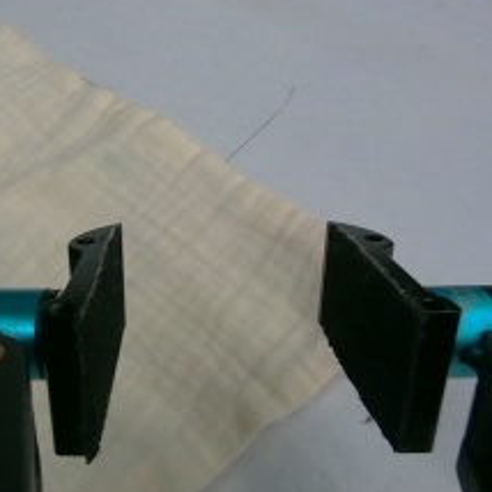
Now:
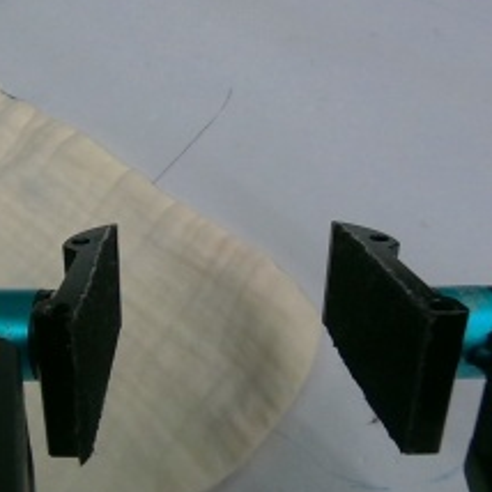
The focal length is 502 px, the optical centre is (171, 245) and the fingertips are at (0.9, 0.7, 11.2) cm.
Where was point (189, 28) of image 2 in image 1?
[255, 32]
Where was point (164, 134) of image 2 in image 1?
[234, 121]
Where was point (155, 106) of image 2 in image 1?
[225, 97]
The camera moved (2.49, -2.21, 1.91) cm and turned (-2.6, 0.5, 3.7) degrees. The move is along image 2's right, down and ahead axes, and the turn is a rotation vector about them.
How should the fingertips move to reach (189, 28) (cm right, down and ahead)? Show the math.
Same point in image 1: (255, 32)
Lens distortion: small
Corrected for the turn = (255, 32) rotated by (2.6, -0.5, -3.7) degrees = (237, 0)
Disparity in x = 237 - 189 = 48 px
Pixels from centre = 237 - 171 = 66 px
Depth = (focal length * move right - pixels from centre * move ahead) / disparity = (502 * 2.49 - 66 * 1.91) / 48 = (1249.98 - 126.06) / 48 = 1123.92 / 48 = 23.4 cm
Right of the camera = (x - centre x) * depth / focal length = (189 - 171) * 23.4 / 502 = 0.8 cm
Down from the camera = (y - centre y) * depth / focal length = (28 - 245) * 23.4 / 502 = -10.1 cm
From the fingertips = (right, down, depth) - fingertips = (0.8, -10.1, 23.4) - (0.9, 0.7, 11.2) = (-0.1, -10.8, 12.2) cm
Between the fingers? no
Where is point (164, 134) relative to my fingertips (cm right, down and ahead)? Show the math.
Same point in image 1: (234, 121)
Lens distortion: small
Corrected for the turn = (234, 121) rotated by (2.6, -0.5, -3.7) degrees = (221, 93)
Disparity in x = 221 - 164 = 57 px
Pixels from centre = 221 - 171 = 50 px
Depth = (focal length * move right - pixels from centre * move ahead) / disparity = (502 * 2.49 - 50 * 1.91) / 57 = (1249.98 - 95.5) / 57 = 1154.48 / 57 = 20.3 cm
Right of the camera = (x - centre x) * depth / focal length = (164 - 171) * 20.3 / 502 = -0.3 cm
Down from the camera = (y - centre y) * depth / focal length = (134 - 245) * 20.3 / 502 = -4.5 cm
From the fingertips = (right, down, depth) - fingertips = (-0.3, -4.5, 20.3) - (0.9, 0.7, 11.2) = (-1.2, -5.2, 9.1) cm
Between the fingers? no
